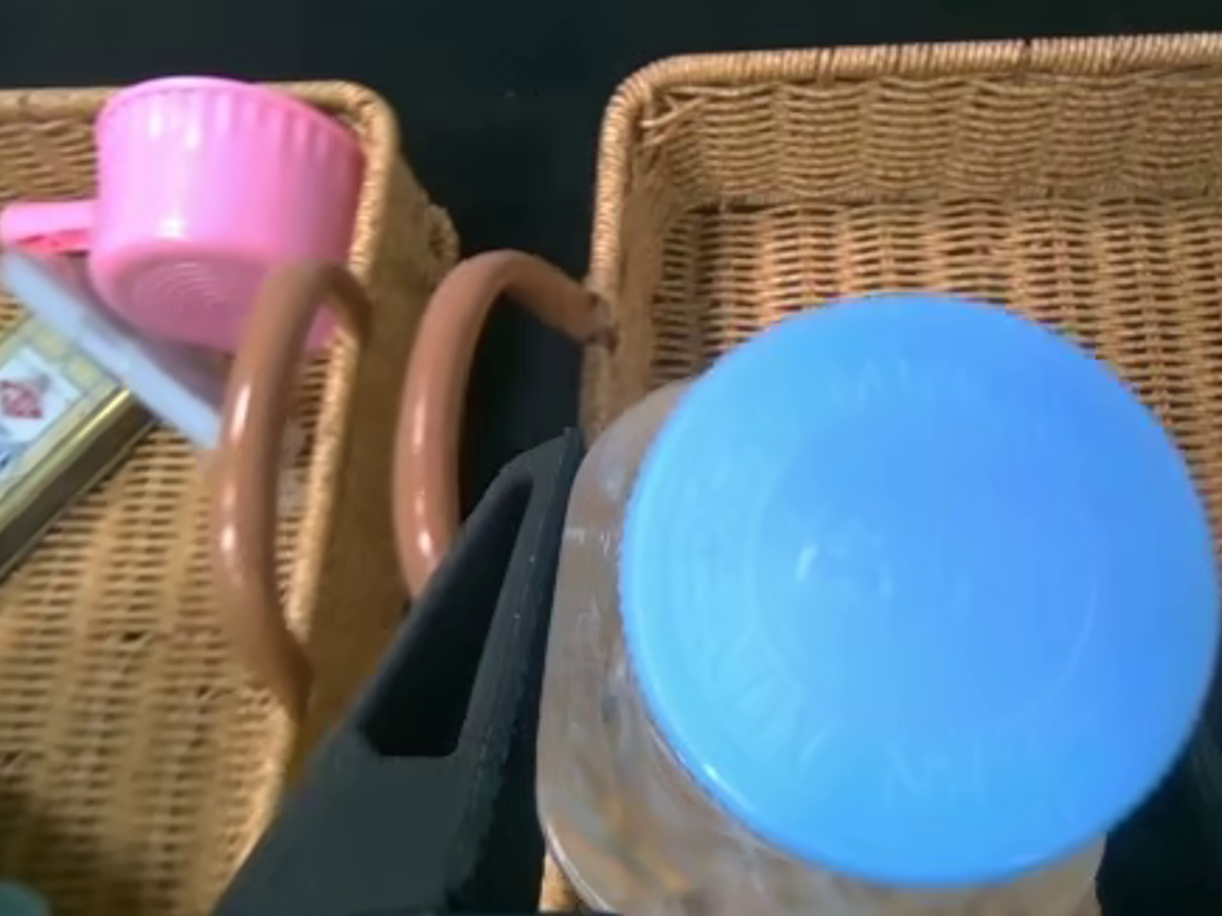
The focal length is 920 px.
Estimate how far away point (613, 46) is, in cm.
39.3
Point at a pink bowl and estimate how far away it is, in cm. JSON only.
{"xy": [226, 158], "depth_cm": 28.1}
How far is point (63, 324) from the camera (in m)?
0.32
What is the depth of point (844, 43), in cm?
38.0
